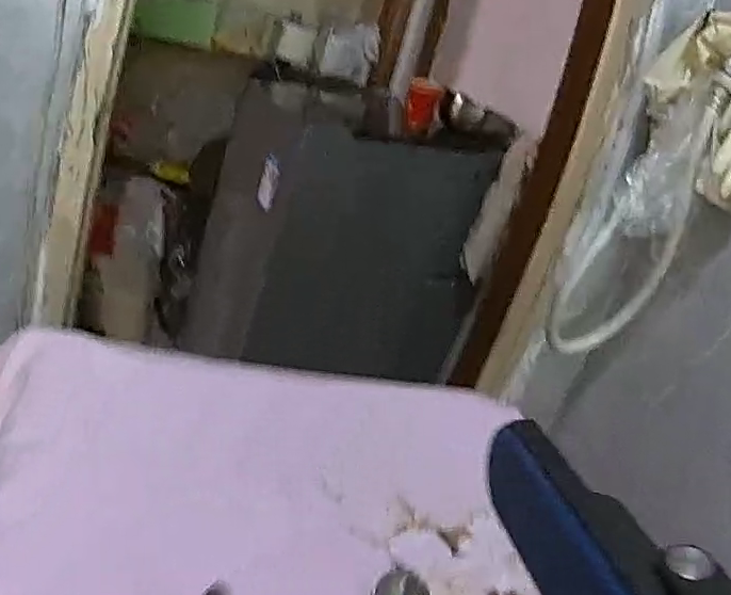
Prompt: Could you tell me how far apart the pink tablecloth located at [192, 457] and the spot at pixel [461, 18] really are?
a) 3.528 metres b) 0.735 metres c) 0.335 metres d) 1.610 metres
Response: d)

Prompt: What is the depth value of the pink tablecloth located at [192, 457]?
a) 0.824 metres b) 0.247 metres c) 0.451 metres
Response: c)

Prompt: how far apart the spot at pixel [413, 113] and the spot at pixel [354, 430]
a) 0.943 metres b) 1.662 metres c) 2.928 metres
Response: a)

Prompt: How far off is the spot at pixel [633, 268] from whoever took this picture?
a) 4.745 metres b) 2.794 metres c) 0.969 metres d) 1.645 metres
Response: c)

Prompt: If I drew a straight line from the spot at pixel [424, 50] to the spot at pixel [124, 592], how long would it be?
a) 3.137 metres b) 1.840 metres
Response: b)

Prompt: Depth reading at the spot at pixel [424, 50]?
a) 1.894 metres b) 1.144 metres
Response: a)

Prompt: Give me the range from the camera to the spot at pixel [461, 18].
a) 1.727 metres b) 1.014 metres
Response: a)

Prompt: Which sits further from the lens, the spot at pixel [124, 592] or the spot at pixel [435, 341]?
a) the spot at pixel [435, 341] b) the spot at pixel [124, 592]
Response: a)

